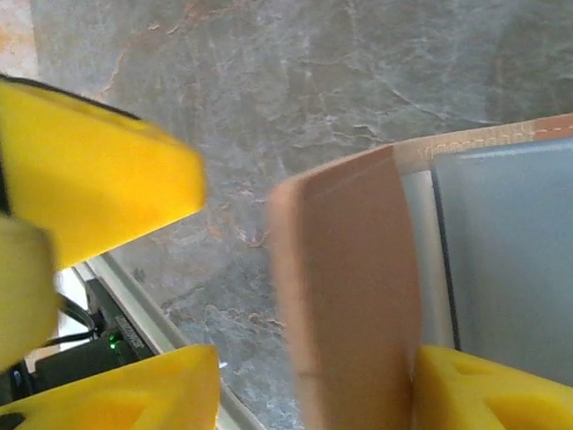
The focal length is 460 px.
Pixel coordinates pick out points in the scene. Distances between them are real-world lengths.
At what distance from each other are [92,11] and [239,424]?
0.900 ft

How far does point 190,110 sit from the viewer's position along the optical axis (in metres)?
0.22

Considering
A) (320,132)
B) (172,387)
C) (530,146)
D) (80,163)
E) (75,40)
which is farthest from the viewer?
(75,40)

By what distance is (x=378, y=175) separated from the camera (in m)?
0.09

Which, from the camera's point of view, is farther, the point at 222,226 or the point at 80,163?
the point at 222,226

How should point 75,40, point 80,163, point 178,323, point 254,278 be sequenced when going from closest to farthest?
1. point 80,163
2. point 254,278
3. point 178,323
4. point 75,40

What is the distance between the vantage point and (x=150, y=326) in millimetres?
340

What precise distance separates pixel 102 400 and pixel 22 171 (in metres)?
0.07

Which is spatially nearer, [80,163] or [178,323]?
[80,163]

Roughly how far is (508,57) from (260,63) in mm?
96

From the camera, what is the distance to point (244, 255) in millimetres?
208

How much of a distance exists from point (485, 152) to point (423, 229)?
0.086 ft

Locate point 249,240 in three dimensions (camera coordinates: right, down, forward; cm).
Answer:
(-1.6, 1.1, 20.2)

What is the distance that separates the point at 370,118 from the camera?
0.13 meters

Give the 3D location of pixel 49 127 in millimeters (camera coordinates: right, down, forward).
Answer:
(-59, -22, 117)

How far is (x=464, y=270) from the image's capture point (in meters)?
0.11

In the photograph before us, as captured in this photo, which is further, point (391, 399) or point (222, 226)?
point (222, 226)

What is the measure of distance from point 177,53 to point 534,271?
18.7 centimetres

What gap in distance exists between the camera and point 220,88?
19.6 cm

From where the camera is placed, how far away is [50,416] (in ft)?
0.22

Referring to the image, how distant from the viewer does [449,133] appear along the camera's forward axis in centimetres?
11.2

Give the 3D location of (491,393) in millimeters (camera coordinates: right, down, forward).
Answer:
(32, 28, 69)

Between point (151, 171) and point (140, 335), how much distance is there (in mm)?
269
